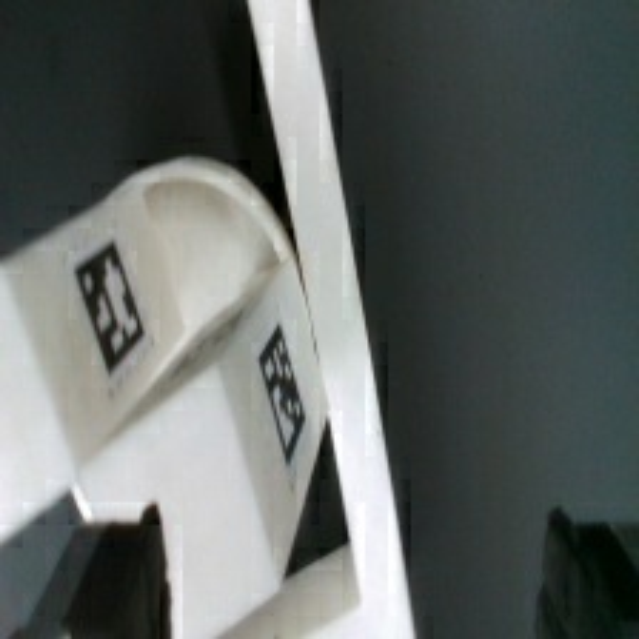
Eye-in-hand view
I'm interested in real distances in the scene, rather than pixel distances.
Going straight from the spot at (241,178) to the spot at (303,452) covers 7.0cm.
Looking through the camera, the spot at (446,529) is about 22.9cm away.
The distance between the lens and the spot at (241,178) is 17.5cm.
Measured from the camera, the spot at (132,92) is 18.7cm away.
The estimated depth of the spot at (29,206) from the camera is 18.9cm.
Seen from the camera, the spot at (494,158) lies at a depth of 20.6cm.
The photo places the spot at (138,500) at a depth of 10.4cm.
Relative to the camera, the spot at (303,452) sits at a depth of 13.8cm.
